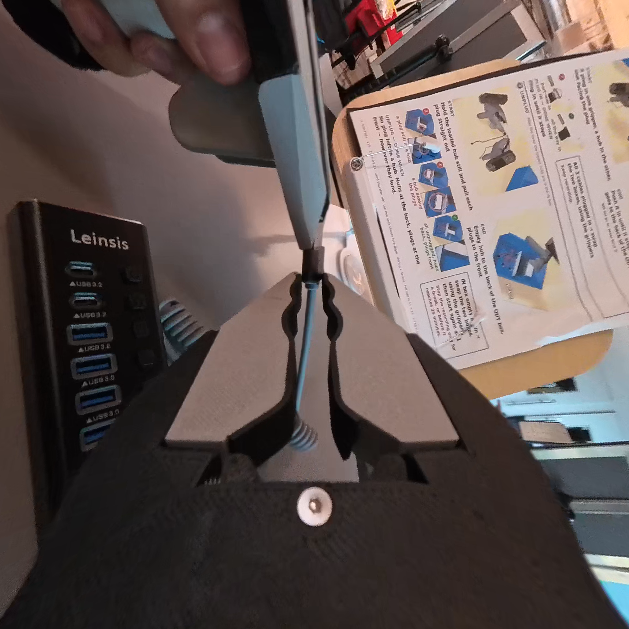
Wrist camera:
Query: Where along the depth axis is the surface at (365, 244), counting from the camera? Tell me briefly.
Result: Around 294 millimetres.
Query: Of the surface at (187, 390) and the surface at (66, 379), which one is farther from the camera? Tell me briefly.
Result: I think the surface at (66, 379).
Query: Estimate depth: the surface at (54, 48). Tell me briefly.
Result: Looks like 123 millimetres.
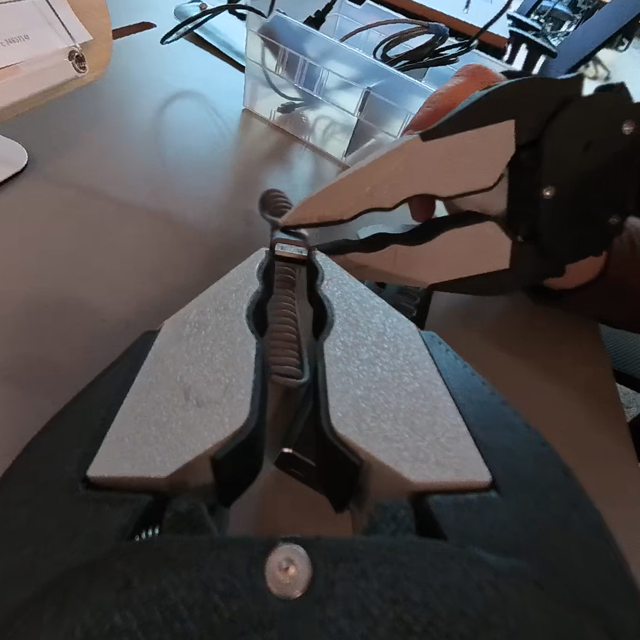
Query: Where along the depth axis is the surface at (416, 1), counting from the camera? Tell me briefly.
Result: Around 1334 millimetres.
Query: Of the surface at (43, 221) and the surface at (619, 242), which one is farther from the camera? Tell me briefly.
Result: I think the surface at (619, 242).
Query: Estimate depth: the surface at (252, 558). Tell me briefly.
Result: Looks like 53 millimetres.
